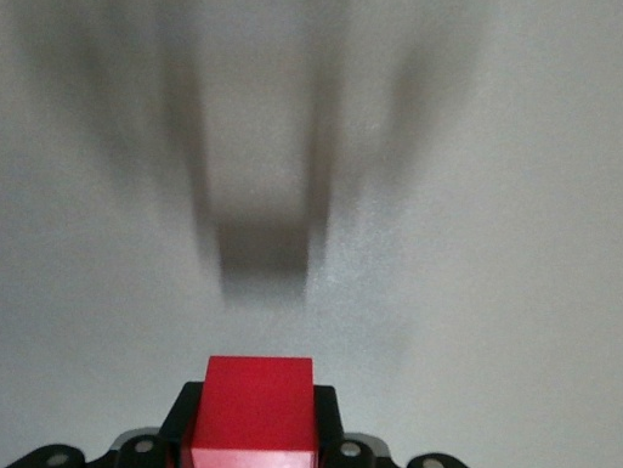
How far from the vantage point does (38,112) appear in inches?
6.40

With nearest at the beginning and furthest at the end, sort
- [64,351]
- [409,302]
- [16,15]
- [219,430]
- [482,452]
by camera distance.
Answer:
[219,430]
[16,15]
[409,302]
[64,351]
[482,452]

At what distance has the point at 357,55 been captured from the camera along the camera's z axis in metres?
0.149

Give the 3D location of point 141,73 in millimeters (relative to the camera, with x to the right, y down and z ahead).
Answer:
(-56, -53, 154)

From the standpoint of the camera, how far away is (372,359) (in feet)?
0.717

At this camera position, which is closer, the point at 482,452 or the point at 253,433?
the point at 253,433

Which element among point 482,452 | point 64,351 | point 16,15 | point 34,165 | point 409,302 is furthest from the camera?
point 482,452

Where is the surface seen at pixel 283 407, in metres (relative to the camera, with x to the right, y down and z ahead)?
(-0.008, 0.050, 0.132)

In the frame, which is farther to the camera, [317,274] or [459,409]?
[459,409]

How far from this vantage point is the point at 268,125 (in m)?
0.161

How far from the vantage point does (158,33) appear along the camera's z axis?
0.148 meters

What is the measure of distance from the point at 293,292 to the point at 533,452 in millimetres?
161

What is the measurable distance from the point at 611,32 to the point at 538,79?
0.021 meters

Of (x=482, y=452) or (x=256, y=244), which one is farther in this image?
(x=482, y=452)

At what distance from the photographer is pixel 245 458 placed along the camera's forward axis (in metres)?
0.123

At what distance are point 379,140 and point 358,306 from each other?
2.93 inches

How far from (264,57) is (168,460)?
119 millimetres

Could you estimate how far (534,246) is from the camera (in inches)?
7.05

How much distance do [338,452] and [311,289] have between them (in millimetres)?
90

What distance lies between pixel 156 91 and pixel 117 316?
10.9cm

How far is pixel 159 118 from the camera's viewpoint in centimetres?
16.2

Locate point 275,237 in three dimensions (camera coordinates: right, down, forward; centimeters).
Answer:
(-1.5, 0.2, 18.6)

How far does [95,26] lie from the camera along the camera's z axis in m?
0.147
